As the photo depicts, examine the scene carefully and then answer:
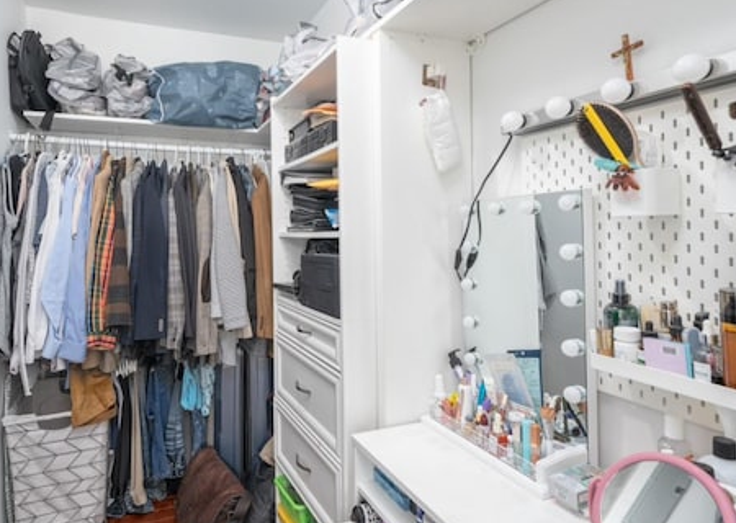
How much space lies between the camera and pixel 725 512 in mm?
606

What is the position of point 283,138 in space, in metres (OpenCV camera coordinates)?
(-0.37, -0.53, 1.84)

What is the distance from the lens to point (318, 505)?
4.83ft

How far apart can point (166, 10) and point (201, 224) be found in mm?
1191

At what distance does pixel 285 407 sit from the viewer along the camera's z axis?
5.71ft

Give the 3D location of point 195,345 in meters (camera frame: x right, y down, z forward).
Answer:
(-0.79, 0.38, 1.95)

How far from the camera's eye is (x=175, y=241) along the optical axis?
1919mm

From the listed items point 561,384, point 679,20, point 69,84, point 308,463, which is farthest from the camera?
point 69,84

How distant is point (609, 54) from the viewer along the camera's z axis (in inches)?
38.1

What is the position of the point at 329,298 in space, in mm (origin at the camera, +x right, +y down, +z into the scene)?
(-123, 108, 1342)

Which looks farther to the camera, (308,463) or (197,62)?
(197,62)

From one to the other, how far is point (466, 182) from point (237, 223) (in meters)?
1.15

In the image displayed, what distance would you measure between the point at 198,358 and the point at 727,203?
210cm

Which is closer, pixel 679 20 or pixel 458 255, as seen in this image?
pixel 679 20

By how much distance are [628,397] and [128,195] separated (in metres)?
1.92

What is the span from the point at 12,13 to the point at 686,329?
106 inches

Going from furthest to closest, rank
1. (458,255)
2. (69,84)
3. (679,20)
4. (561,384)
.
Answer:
(69,84) → (458,255) → (561,384) → (679,20)

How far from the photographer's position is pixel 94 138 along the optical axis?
2189 mm

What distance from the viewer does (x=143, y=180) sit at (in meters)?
1.90

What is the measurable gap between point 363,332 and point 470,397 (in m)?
0.32

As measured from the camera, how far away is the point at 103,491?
6.35ft

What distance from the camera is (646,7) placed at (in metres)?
0.89
